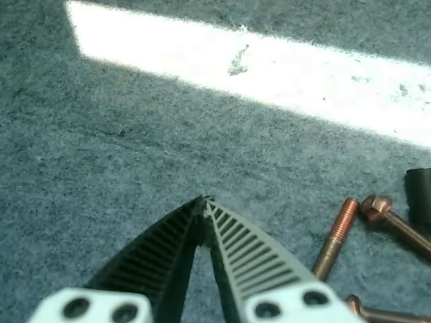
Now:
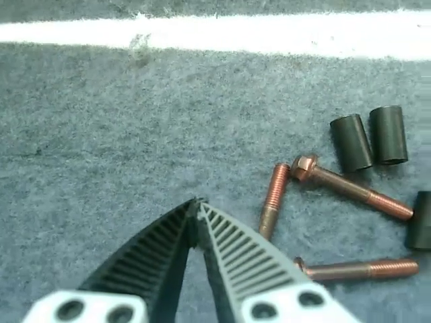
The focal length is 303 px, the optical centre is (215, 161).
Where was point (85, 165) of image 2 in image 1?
[163, 156]
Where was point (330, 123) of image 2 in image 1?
[407, 171]
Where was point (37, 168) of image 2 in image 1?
[117, 148]
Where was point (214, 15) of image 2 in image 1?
[310, 42]
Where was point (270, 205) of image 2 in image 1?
[335, 237]
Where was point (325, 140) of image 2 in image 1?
[398, 186]
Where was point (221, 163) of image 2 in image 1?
[293, 184]
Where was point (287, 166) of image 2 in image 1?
[357, 202]
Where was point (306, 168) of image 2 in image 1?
[379, 210]
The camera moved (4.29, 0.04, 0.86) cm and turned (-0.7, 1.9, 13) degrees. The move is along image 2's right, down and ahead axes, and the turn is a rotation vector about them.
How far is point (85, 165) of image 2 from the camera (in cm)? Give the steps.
Match in image 1: (163, 156)
Lens distortion: small
Corrected for the turn = (163, 156) rotated by (0.7, -1.9, -13) degrees = (152, 165)
Parallax in x = 152 - 85 = 67 px
Pixels from centre = 152 - 215 = -63 px
Depth = (focal length · move right - pixels from centre · move ahead) / parallax = (303 · 4.29 - (-63) · 0.86) / 67 = (1299.87 - (-54.18)) / 67 = 1354.05 / 67 = 20.2 cm
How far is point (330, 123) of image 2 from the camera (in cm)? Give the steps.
Match in image 1: (407, 171)
Lens distortion: small
Corrected for the turn = (407, 171) rotated by (0.7, -1.9, -13) degrees = (390, 126)
Parallax in x = 390 - 330 = 60 px
Pixels from centre = 390 - 215 = 175 px
Depth = (focal length · move right - pixels from centre · move ahead) / parallax = (303 · 4.29 - 175 · 0.86) / 60 = (1299.87 - 150.5) / 60 = 1149.37 / 60 = 19.2 cm
